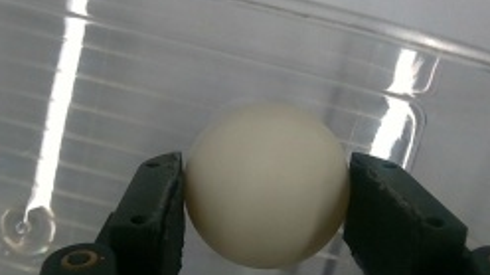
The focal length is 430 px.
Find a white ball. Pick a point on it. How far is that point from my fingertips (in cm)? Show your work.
Where the fingertips would meet: pixel (265, 189), depth ≈ 11.4 cm
White ball: pixel (265, 183), depth ≈ 8.3 cm
Ahead = object depth − fingertip depth = 8.3 − 11.4 = -3.1 cm
Right of the fingertips ≈ -0.3 cm
Down from the fingertips ≈ -0.3 cm
Distance = √(ahead² + right² + down²) = √((-3.1)² + (-0.3)² + (-0.3)²) = 3.1 cm
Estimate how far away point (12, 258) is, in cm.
16.7
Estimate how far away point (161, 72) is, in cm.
15.3
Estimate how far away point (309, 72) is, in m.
0.153
